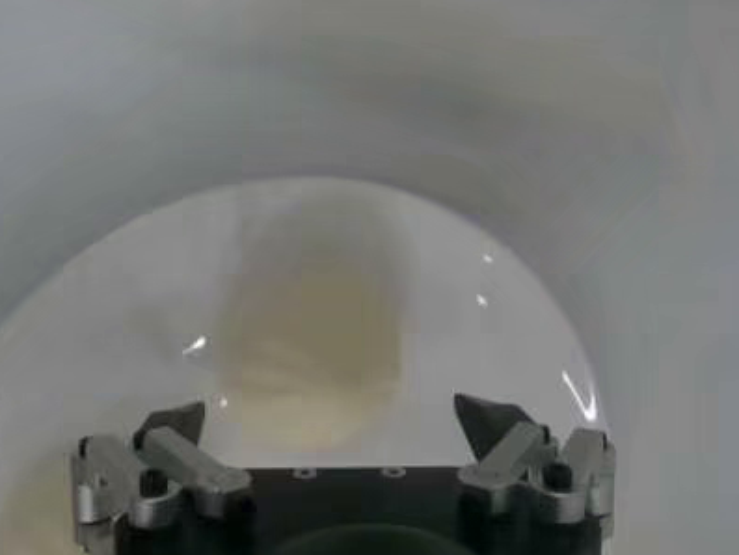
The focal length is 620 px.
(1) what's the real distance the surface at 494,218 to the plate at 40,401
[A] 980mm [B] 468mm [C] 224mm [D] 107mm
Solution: C
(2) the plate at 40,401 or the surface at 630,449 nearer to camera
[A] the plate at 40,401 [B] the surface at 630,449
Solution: A
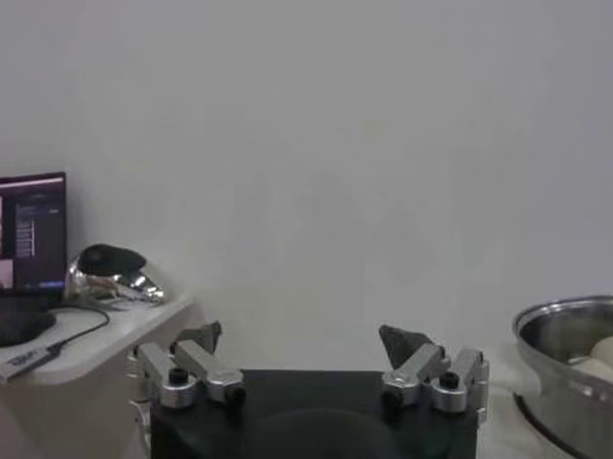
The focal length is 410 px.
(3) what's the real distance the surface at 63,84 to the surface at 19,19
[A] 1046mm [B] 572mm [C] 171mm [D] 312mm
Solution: C
